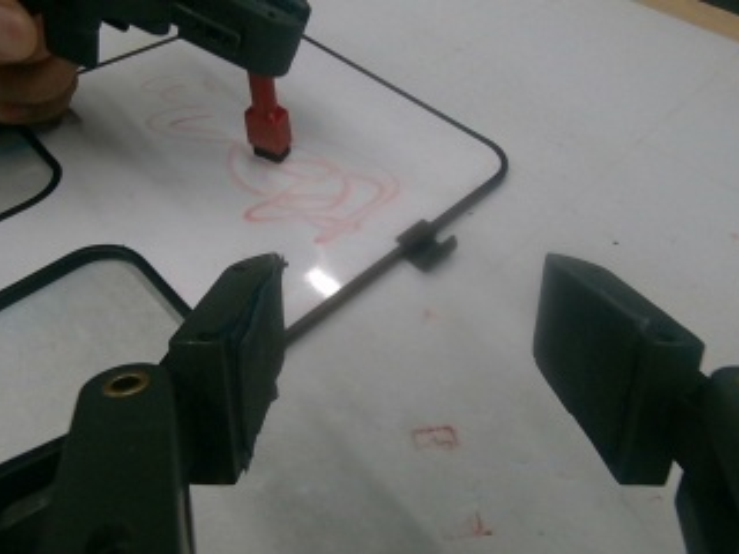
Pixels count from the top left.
Need to know how much deeper the glossy black-rimmed paddle-shaped whiteboard at (467, 132) is than the spot at pixel (294, 229). Roughly is fine.
Answer:
~5 centimetres.
Hey, which is nearer the camera, the spot at pixel (539, 167) or the spot at pixel (322, 231)?
Answer:
The spot at pixel (322, 231).
Estimate the distance that separates the spot at pixel (322, 231) and the glossy black-rimmed paddle-shaped whiteboard at (467, 132). Roughly is fine.
Answer:
~10 centimetres.
If you measured straight from the spot at pixel (294, 229) to the spot at pixel (553, 231) with a ruler, what would you get? Roughly is fine.
Answer:
~11 centimetres.
What's the straight distance from the spot at pixel (539, 167) over to the spot at pixel (188, 252)? Roughly is fine.
Answer:
~16 centimetres.
What is the depth value of the spot at pixel (188, 252)? Roughly is fine.
Answer:
~19 centimetres.
